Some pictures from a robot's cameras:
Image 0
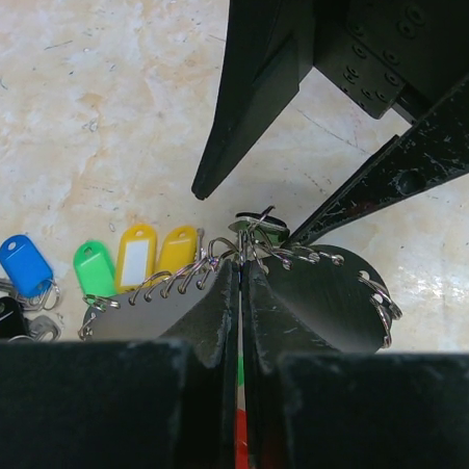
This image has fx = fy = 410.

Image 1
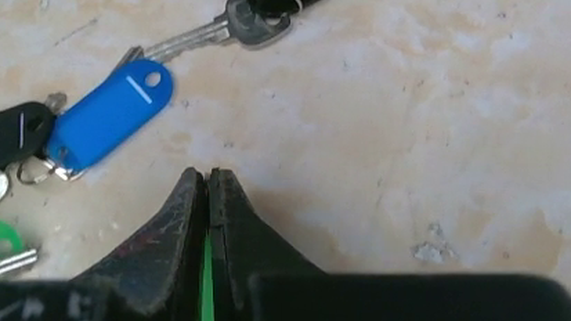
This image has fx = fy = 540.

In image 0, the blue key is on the left.
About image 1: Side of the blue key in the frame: left.
